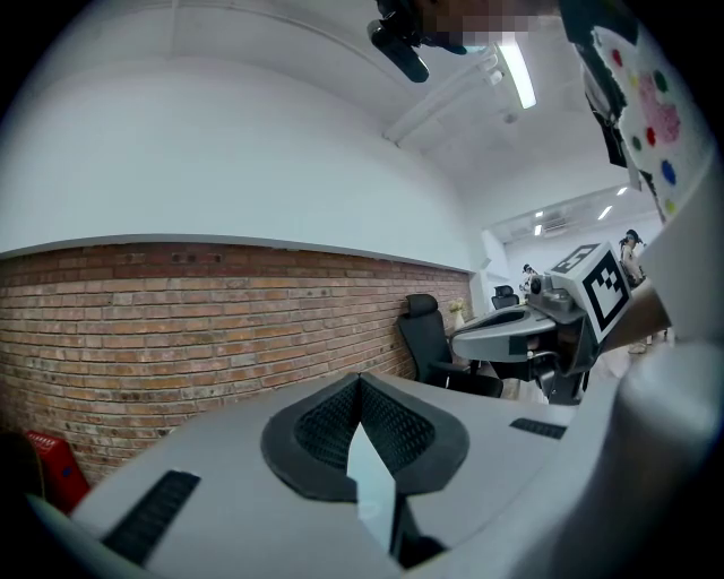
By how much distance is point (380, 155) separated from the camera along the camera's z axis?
50.86 inches

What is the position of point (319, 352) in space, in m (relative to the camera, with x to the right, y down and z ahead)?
(-0.214, 0.337, 0.885)

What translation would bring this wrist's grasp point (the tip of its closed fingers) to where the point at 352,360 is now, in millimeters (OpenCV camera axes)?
(-48, 374, 889)

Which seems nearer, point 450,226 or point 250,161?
point 250,161

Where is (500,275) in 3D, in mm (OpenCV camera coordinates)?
(3412, -371, 3397)

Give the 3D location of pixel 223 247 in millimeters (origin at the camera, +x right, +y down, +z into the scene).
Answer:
(-634, -205, 661)

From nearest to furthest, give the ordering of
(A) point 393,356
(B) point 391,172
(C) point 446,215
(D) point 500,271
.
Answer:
1. (A) point 393,356
2. (B) point 391,172
3. (C) point 446,215
4. (D) point 500,271

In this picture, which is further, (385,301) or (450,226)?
(450,226)

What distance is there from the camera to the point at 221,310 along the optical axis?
63.1 cm

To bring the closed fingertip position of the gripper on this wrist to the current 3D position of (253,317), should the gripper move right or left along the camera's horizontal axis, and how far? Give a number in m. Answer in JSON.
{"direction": "left", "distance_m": 0.496}

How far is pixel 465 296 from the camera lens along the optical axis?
231.2 centimetres

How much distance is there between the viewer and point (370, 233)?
1059 mm

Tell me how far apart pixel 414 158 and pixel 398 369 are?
2324 millimetres

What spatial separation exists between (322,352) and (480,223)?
3006mm

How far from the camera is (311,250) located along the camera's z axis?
94.2 centimetres

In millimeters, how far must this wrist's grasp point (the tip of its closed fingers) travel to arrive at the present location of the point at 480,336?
124

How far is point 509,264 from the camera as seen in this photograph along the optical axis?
409.2 centimetres

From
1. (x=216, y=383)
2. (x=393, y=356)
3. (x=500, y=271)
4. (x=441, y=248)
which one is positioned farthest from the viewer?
(x=500, y=271)

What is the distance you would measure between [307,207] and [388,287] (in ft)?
2.62

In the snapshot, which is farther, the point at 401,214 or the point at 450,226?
the point at 450,226

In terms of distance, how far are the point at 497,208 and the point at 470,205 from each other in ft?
1.55

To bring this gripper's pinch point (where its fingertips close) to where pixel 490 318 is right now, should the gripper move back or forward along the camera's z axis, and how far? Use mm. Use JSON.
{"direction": "forward", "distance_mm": 70}

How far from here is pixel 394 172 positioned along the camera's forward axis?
1.37 meters

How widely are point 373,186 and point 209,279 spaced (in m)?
1.20

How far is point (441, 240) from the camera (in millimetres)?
1728

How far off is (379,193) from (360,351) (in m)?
1.14

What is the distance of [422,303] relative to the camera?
130.0 centimetres
